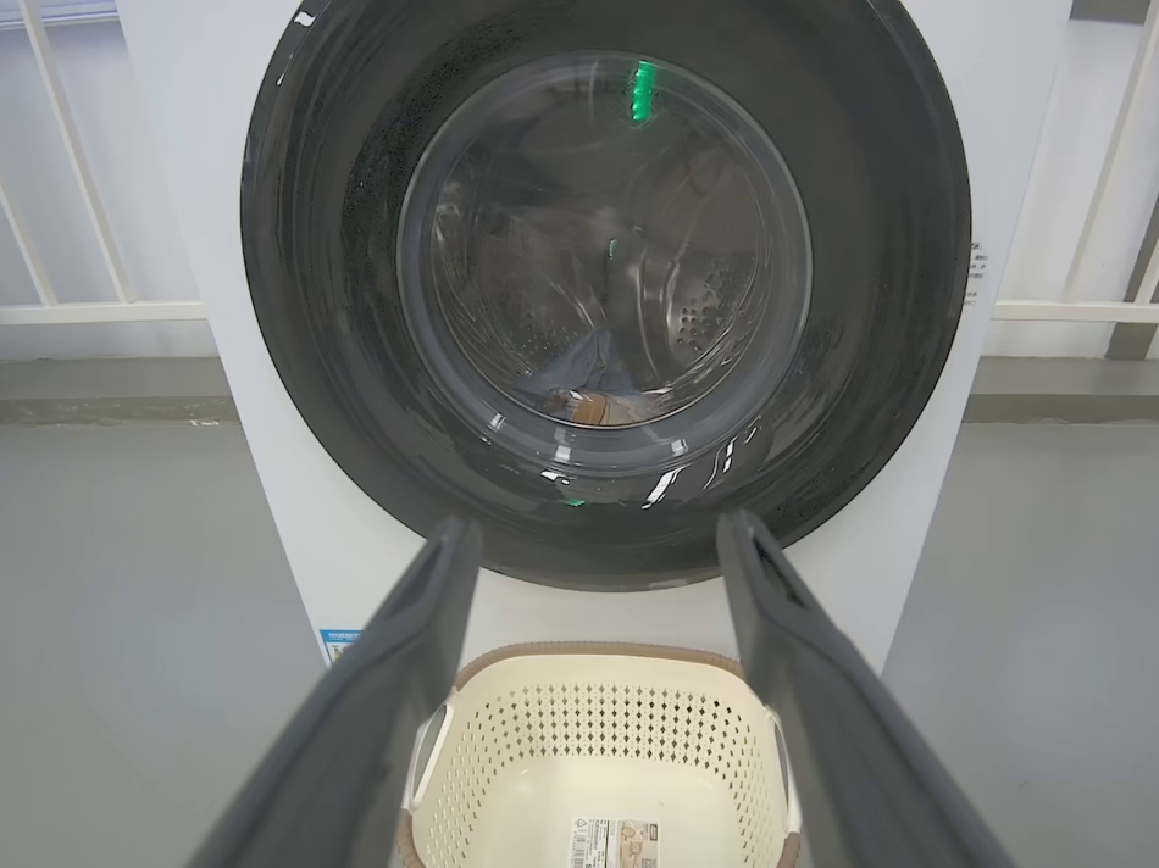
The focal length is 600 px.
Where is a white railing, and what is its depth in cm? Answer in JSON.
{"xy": [50, 312], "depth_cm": 100.8}
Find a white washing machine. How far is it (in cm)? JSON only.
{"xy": [598, 235], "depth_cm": 41.9}
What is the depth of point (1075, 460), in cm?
107.3
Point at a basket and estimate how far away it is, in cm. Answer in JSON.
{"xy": [603, 769], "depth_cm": 55.7}
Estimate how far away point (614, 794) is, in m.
0.538
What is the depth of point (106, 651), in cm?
67.4
